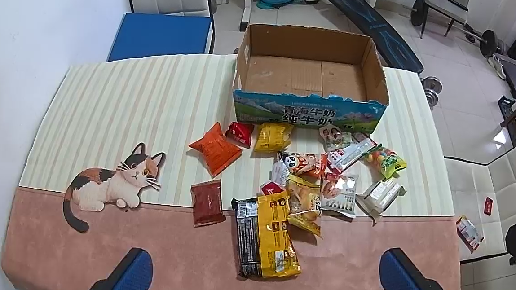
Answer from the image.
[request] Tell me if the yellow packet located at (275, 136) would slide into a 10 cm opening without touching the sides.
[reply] Yes.
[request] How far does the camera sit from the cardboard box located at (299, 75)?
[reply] 71.2 cm.
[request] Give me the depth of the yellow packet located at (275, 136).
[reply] 60.7 cm.
